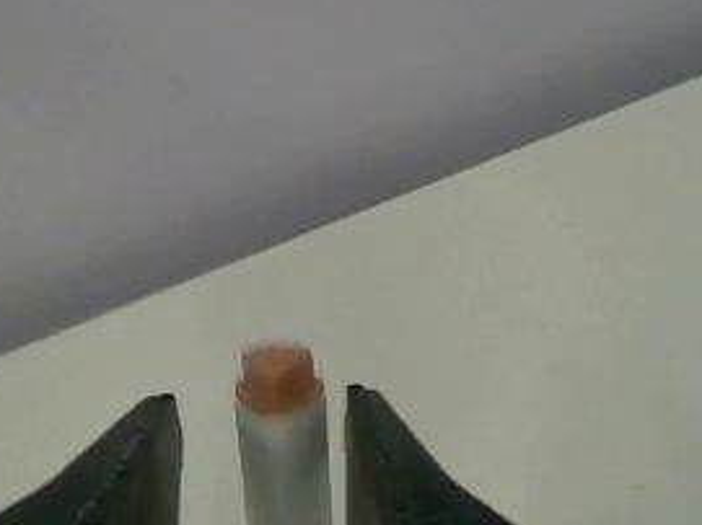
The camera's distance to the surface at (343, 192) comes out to 0.419 m.
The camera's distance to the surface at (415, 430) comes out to 0.319 m.
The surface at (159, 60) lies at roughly 0.365 m from the camera.
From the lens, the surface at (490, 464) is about 0.302 m away.
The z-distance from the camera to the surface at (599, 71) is 0.407 m.
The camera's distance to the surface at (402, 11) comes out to 0.374 m.
